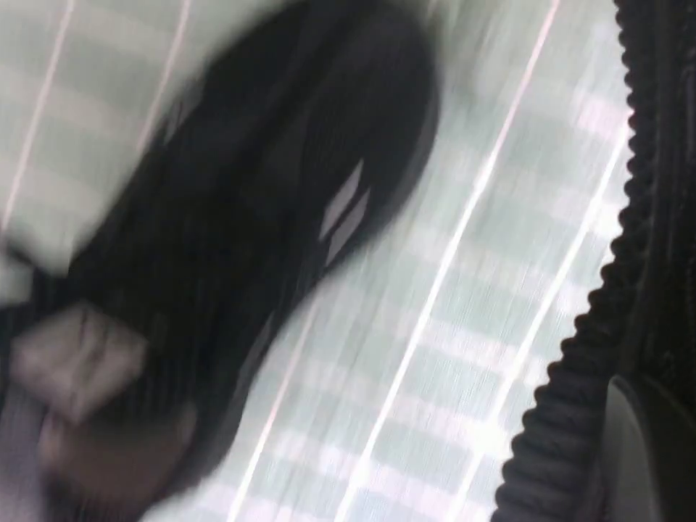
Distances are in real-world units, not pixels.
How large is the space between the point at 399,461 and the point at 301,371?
59mm

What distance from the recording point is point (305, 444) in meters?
0.29

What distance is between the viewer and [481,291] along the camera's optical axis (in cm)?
27.3

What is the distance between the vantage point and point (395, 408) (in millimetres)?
285

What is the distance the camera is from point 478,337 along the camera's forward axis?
0.28 meters

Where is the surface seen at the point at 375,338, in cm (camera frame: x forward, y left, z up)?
(28.1, -1.2, -3.3)

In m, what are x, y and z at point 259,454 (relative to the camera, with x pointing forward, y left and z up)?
(0.295, 0.039, -0.086)

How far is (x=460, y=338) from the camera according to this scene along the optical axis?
10.90 inches

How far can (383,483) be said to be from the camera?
0.953ft

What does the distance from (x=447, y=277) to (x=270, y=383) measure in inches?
3.55

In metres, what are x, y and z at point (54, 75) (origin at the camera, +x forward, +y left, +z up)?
(0.277, 0.120, 0.076)

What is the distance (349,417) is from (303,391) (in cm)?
2.3

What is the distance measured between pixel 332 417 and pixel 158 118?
0.479 feet

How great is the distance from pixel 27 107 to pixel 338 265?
144 millimetres

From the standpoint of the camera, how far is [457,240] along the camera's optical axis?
27.2 centimetres

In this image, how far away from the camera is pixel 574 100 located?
26.1 centimetres

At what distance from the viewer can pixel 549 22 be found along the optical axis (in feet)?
0.85

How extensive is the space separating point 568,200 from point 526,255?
0.03m
